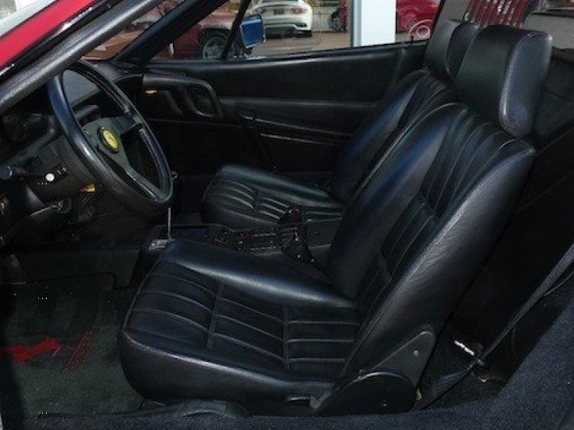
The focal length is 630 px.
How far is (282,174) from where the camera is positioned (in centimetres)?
306

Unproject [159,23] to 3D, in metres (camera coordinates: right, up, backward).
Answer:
(-0.60, 0.90, -2.93)

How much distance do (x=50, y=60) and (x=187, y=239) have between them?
110 cm

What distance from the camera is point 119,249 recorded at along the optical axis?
2.51m

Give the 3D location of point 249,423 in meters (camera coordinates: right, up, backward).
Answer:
(-0.08, -0.42, -1.26)

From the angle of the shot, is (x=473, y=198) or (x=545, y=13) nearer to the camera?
(x=473, y=198)

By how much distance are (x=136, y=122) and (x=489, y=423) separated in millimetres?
1446

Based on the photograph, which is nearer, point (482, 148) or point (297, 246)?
point (482, 148)

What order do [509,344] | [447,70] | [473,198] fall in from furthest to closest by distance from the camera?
[447,70] → [509,344] → [473,198]

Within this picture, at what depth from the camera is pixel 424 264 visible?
51.7 inches

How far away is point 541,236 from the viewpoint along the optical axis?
5.17 ft

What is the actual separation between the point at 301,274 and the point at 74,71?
100cm

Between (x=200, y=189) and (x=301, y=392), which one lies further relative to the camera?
(x=200, y=189)

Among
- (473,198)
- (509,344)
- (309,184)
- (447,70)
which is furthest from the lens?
(309,184)

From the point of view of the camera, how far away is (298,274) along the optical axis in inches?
76.6

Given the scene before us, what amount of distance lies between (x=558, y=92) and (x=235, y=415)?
116 centimetres

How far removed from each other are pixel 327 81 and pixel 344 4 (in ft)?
5.48

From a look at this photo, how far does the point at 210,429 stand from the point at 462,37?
1.35 meters

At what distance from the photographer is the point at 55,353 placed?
226 centimetres

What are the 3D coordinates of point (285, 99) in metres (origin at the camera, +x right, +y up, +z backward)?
(-0.01, 0.61, -3.29)

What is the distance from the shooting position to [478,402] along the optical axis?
51.6 inches

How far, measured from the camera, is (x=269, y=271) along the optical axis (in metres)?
1.91

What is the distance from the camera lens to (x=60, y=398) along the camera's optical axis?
6.72 ft
